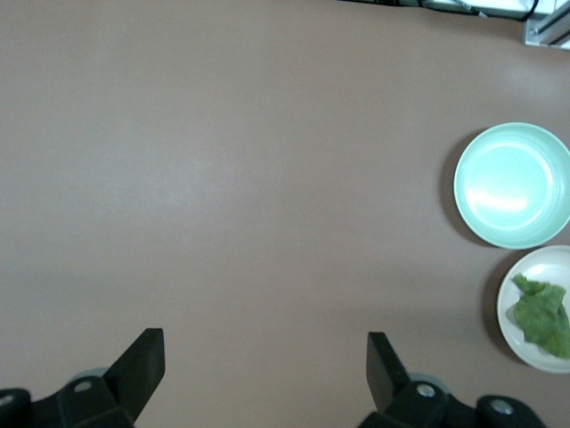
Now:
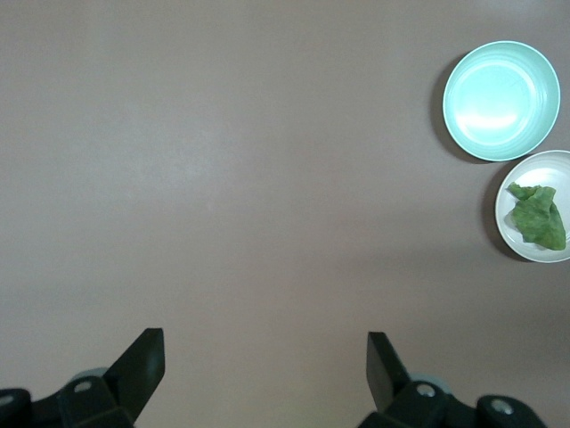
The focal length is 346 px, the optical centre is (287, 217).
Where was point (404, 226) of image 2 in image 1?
[395, 300]
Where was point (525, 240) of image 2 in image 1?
[526, 339]
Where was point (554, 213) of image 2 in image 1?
[562, 316]
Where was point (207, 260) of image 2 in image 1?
[170, 301]
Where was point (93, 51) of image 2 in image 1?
[96, 56]
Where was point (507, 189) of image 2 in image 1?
[512, 280]
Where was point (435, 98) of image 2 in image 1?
[446, 169]
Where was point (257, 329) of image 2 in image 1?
[211, 390]
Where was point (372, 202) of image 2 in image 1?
[364, 268]
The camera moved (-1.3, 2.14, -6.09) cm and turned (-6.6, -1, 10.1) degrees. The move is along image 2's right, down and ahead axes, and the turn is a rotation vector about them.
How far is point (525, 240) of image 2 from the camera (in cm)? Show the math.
Same point in image 1: (526, 339)
Lens distortion: small
With the camera's turn undone = (526, 339) rotated by (6.6, 1, -10.1) degrees = (543, 254)
Parallax in x = 543 - 525 = 18 px
Pixels from centre = 543 - 287 = 256 px
Depth = (focal length * move right - pixels from centre * move ahead) / parallax = (346 * (-1.3) - 256 * (-6.09)) / 18 = (-449.8 - (-1559.04)) / 18 = 1109.24 / 18 = 61.6 cm
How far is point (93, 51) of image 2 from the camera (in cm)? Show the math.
Same point in image 1: (96, 56)
Lens distortion: small
With the camera's turn undone = (96, 56) rotated by (6.6, 1, -10.1) degrees = (63, 45)
Parallax in x = 63 - 93 = -30 px
Pixels from centre = 63 - 287 = -224 px
Depth = (focal length * move right - pixels from centre * move ahead) / parallax = (346 * (-1.3) - (-224) * (-6.09)) / (-30) = (-449.8 - 1364.16) / (-30) = -1813.96 / (-30) = 60.5 cm
